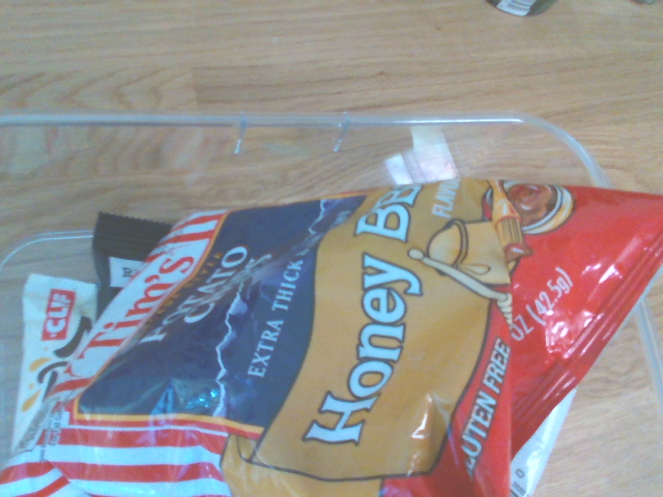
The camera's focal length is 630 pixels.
Input: Is the camera closer to the point at (647, 427) than to the point at (90, 135)?
Output: No
Input: Range to the container @ (198, 124)?
Output: 11.4 in
Input: How much more distant than the point at (189, 103) is the point at (514, 100)?
Output: 2.3 in
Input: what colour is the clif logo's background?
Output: red
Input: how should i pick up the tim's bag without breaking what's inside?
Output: pinch it gently by an edge of the bag so you don't crush the chips.
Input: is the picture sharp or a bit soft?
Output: a bit soft and grainy
